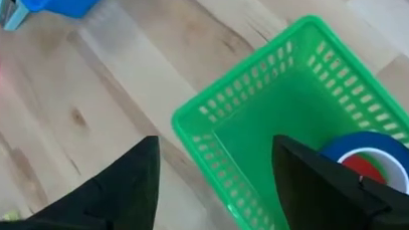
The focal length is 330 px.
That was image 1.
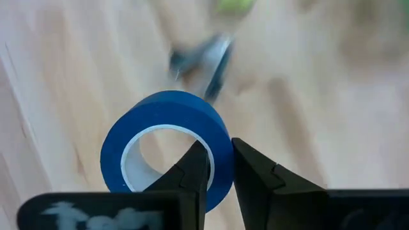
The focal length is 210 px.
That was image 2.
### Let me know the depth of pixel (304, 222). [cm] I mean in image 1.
8.8

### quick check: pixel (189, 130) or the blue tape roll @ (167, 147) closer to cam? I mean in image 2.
pixel (189, 130)

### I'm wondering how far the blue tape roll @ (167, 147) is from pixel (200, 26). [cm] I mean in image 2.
11.8

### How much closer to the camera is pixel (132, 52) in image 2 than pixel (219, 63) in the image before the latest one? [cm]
6.7

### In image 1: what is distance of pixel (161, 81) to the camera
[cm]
27.5

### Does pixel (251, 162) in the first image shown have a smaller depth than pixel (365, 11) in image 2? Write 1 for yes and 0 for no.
0

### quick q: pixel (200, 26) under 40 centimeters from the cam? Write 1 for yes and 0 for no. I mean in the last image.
1

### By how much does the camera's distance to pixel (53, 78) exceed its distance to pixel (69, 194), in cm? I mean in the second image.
18.0

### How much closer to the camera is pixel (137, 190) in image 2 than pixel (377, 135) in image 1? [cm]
9.4

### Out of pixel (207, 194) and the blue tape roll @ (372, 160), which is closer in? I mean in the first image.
blue tape roll @ (372, 160)

